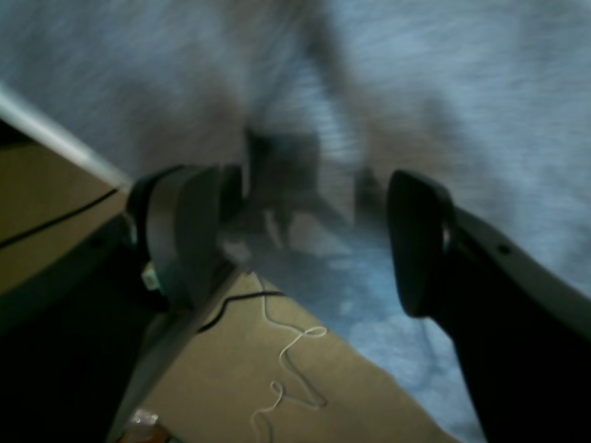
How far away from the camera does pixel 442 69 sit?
0.132 m

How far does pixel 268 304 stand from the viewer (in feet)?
3.507

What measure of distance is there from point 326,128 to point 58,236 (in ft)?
4.418

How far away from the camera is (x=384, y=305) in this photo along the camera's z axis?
0.188m

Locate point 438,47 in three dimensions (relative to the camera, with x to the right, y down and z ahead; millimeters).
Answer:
(55, -67, 129)

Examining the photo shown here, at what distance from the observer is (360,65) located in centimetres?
13.7

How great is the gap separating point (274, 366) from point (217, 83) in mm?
1152

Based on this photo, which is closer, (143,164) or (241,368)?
(143,164)

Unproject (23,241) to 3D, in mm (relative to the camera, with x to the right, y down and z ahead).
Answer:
(-1001, 73, 1243)

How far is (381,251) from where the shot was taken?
17.5cm

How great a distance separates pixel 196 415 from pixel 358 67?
1.546m

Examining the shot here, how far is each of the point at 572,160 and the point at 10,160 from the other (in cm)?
145.5

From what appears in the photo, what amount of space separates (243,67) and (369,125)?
60mm

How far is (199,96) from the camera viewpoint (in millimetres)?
154

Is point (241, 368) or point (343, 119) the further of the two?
point (241, 368)

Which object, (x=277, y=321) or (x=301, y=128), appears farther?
(x=277, y=321)

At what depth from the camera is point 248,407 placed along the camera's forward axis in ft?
4.153

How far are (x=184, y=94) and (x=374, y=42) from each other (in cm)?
8.6

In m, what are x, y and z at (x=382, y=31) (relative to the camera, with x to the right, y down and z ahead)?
(0.034, -0.074, 0.130)

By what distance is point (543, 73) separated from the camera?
128mm

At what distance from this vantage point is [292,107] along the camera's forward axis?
0.152 meters
